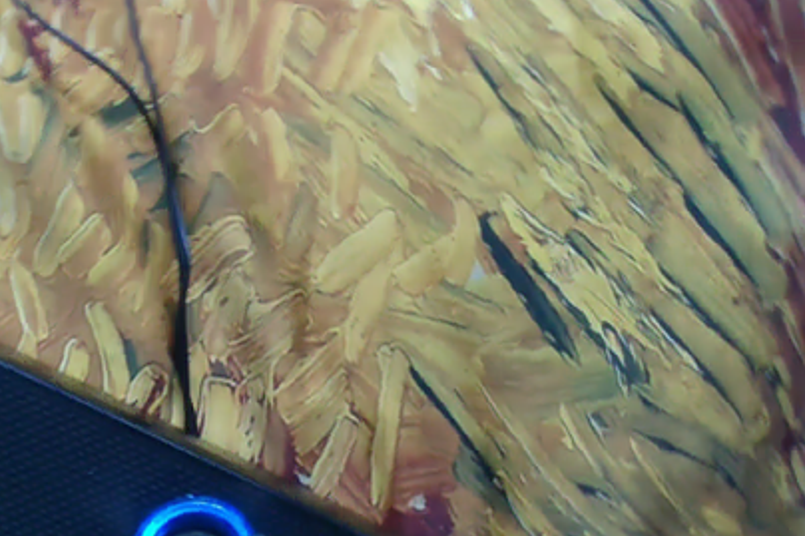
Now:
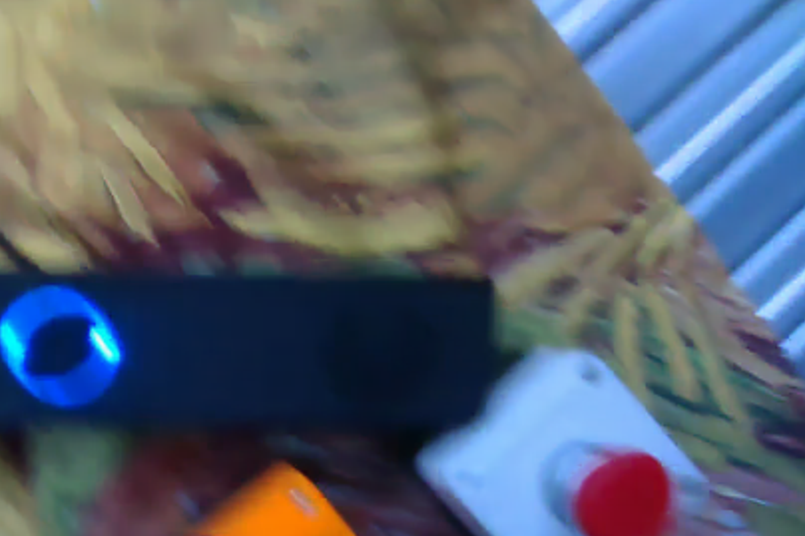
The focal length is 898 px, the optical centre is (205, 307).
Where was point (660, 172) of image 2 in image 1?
out of view
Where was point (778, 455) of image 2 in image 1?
out of view
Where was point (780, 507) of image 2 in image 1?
out of view
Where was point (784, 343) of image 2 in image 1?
out of view
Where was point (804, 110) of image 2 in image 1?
out of view
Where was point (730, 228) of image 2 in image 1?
out of view
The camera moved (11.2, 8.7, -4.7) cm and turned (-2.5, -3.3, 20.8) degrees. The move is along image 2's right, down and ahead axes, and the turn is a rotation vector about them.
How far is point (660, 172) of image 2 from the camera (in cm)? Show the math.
Match in image 1: out of view, so can't triangulate
Depth by eye ~ 39.2 cm
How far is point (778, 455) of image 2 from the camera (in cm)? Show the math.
Match in image 1: out of view, so can't triangulate
Depth by eye ~ 39.5 cm
